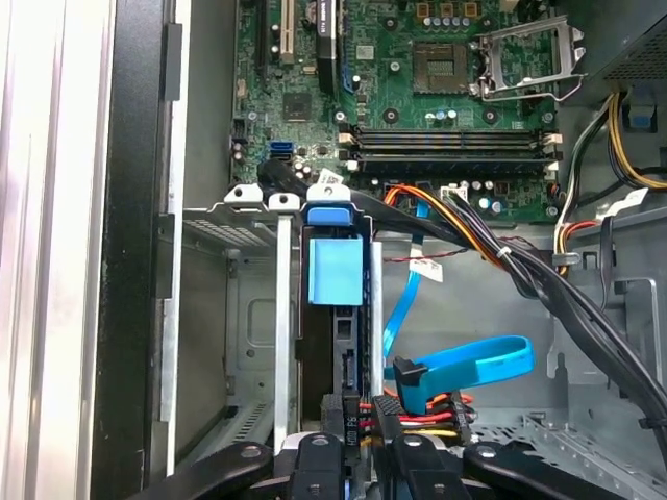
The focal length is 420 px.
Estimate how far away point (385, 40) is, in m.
0.318
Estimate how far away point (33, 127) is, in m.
0.338
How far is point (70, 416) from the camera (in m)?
0.317
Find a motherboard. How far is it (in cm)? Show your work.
Pixel: (360, 93)
Opposite edges: (235, 111), (554, 111)
Apparent span = 554 - 235 = 319 px
True span: about 24.1 cm
Distance from the camera = focal length * true span / apparent span = 420 * 24.1 / 319 = 31.7 cm
